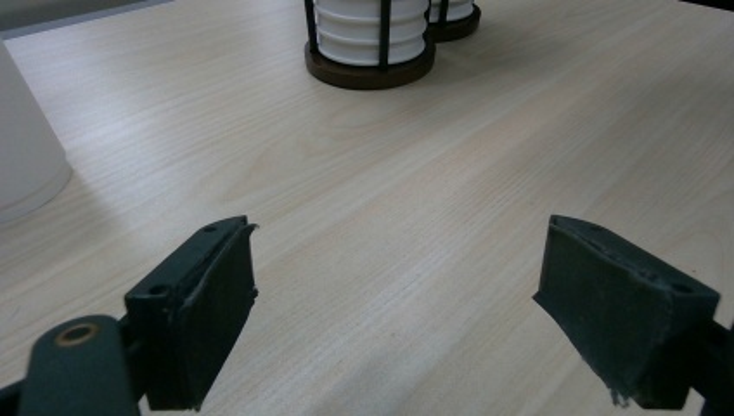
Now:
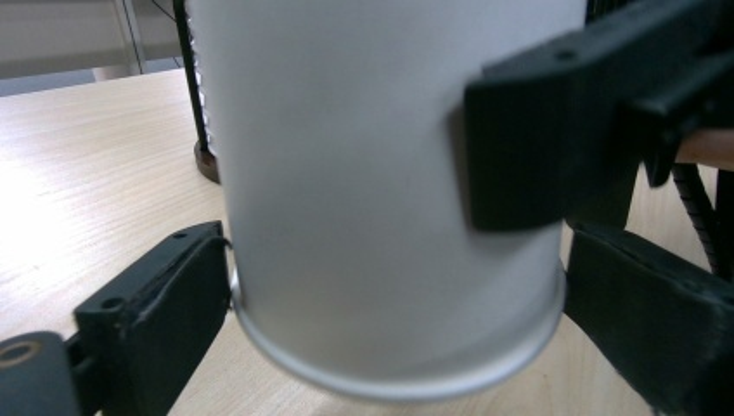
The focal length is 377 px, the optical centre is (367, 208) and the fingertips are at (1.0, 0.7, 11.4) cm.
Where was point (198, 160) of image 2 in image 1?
[307, 62]
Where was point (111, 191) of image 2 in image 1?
[214, 100]
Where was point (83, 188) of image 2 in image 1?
[186, 98]
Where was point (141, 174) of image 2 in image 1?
[244, 81]
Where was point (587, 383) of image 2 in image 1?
out of view
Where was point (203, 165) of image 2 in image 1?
[314, 66]
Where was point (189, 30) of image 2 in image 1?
out of view
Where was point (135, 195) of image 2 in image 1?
[241, 101]
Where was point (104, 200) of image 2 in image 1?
[208, 109]
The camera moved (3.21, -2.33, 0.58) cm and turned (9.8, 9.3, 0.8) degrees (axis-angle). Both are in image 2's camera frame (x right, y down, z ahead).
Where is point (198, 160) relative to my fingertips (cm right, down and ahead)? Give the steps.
Same point in image 1: (307, 62)
Lens distortion: small
With the camera's turn undone = (307, 62) rotated by (-9.8, -9.3, -0.8) degrees = (245, 129)
Parallax in x = 245 - 198 = 47 px
Pixels from centre = 245 - 367 = -122 px
Depth = (focal length * move right - pixels from centre * move ahead) / parallax = (377 * 3.21 - (-122) * 0.58) / 47 = (1210.17 - (-70.76)) / 47 = 1280.93 / 47 = 27.3 cm
Right of the camera = (x - centre x) * depth / focal length = (198 - 367) * 27.3 / 377 = -12.2 cm
Down from the camera = (y - centre y) * depth / focal length = (160 - 208) * 27.3 / 377 = -3.5 cm
From the fingertips = (right, down, depth) - fingertips = (-12.2, -3.5, 27.3) - (1.0, 0.7, 11.4) = (-13.2, -4.2, 15.9) cm
Between the fingers? no
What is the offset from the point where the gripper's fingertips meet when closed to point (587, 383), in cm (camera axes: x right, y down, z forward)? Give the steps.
Same point in image 1: out of view, so can't triangulate
Depth ~ 16.3 cm
Right of the camera ~ 9.6 cm
Down from the camera ~ 7.7 cm
From the fingertips = (right, down, depth) - fingertips = (9.6, 7.7, 16.3) - (1.0, 0.7, 11.4) = (8.6, 7.0, 4.9) cm
Between the fingers? no
